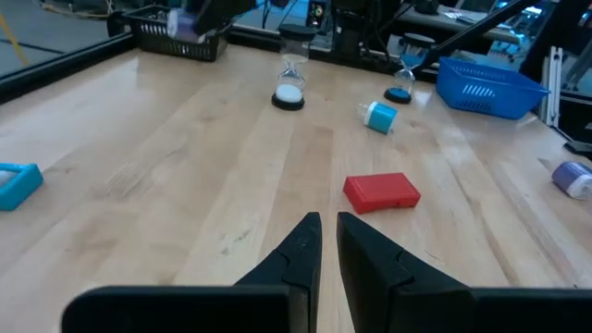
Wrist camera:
Question: Would a rule saying the gripper must be to the left of the red block at column 375, row 191, in the camera's view, be satisfied?
Answer: yes

Question: If something moved straight from the lens to each object at the same pace, which trip, to the sand timer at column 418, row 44 or the red block at column 375, row 191, would be slower?
Answer: the sand timer

Question: Which edge of the sand timer, left or right as the camera sees it, should a person grab to hold it at the end farthest from the gripper?
Answer: right

Question: Should a rope on the sand timer be pulled rightwards to centre it in the frame?
Answer: no

Question: If you read the image row by row starting at the bottom edge, which of the sand timer or the red block at column 375, row 191 comes up first?
Answer: the red block

Question: Rotate this image 180 degrees: would the sand timer then appear lower than the red block at column 375, row 191?
Answer: yes

